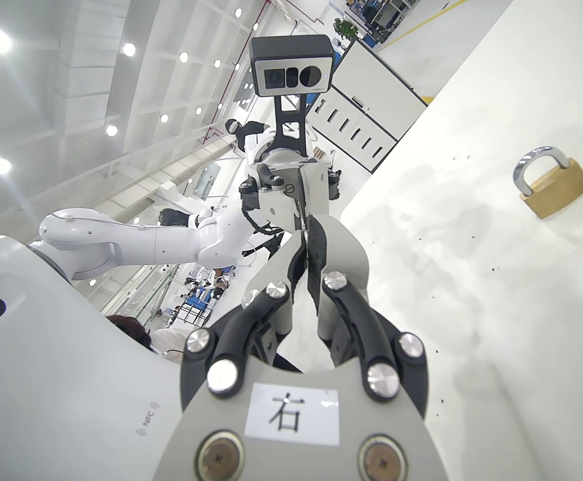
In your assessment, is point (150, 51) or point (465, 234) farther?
point (150, 51)

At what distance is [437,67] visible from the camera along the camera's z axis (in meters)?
2.150

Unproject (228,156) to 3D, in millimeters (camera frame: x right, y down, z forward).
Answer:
(-1906, -2065, 6101)

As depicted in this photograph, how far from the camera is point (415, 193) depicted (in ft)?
1.157

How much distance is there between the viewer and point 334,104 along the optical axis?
2001mm

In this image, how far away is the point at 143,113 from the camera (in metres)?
3.935

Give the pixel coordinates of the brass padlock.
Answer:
(549, 189)

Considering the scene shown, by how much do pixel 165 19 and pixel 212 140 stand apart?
313.6 centimetres

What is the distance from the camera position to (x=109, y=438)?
0.217 metres

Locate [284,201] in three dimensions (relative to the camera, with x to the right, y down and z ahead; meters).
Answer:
(-0.008, -0.021, 0.169)

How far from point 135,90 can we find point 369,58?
3.844 m

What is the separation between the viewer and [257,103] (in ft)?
18.543

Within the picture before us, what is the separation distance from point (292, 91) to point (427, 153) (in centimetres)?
29.7

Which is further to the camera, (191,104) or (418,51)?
(191,104)

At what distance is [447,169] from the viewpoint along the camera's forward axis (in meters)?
0.312

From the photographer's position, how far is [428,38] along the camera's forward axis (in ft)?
8.963

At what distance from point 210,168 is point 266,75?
6294mm

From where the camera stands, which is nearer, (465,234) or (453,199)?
(465,234)
